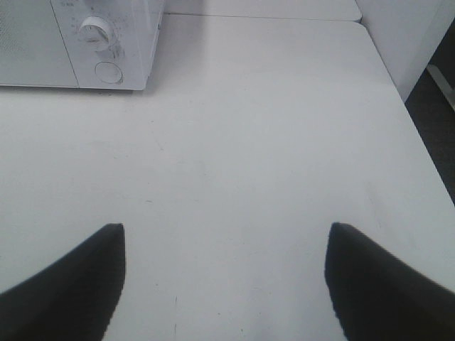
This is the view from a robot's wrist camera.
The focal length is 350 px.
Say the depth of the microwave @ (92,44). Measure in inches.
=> ~17 in.
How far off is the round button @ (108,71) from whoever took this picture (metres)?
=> ~0.49 m.
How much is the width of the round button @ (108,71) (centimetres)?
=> ~4 cm.
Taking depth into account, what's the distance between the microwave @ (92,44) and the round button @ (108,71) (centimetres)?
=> ~5 cm.
